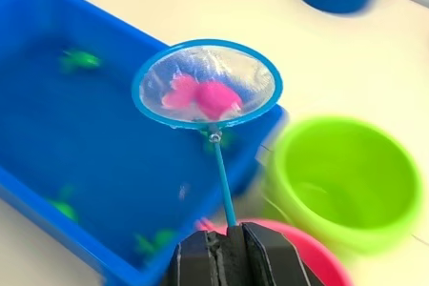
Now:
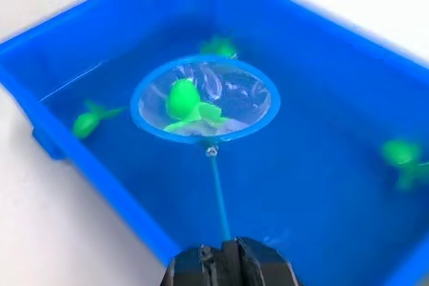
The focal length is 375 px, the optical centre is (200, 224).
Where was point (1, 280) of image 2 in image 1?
out of view
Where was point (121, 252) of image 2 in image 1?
[37, 242]
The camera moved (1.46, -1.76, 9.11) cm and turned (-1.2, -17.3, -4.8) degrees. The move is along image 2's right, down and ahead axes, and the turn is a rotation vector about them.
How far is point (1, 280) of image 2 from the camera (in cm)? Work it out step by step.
In image 1: out of view, so can't triangulate
Depth by eye ≈ 25.3 cm
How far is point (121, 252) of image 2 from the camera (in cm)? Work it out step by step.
In image 1: (37, 242)
Lens distortion: small
With the camera's turn undone = (37, 242) rotated by (1.2, 17.3, 4.8) degrees = (159, 225)
Parallax in x = 159 - 121 = 38 px
Pixels from centre = 159 - 200 = -41 px
Depth = (focal length · move right - pixels from centre · move ahead) / parallax = (375 · 1.46 - (-41) · 9.11) / 38 = (547.5 - (-373.51)) / 38 = 921.01 / 38 = 24.2 cm
